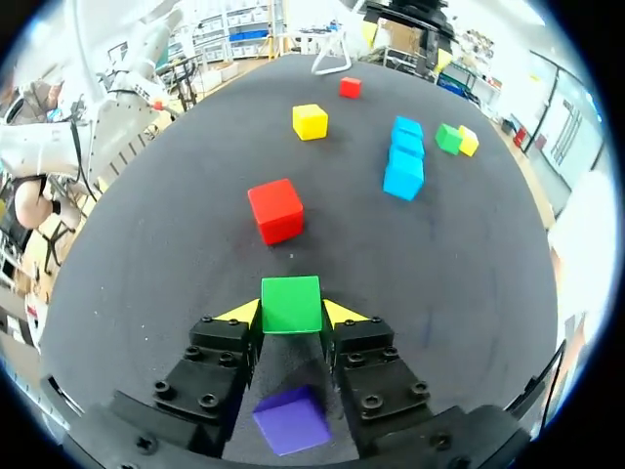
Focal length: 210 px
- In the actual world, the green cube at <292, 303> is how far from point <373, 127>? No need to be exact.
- Roughly 0.25 m
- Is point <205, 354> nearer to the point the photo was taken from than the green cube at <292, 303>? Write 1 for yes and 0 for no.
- 1
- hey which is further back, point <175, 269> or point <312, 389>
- Point <175, 269>
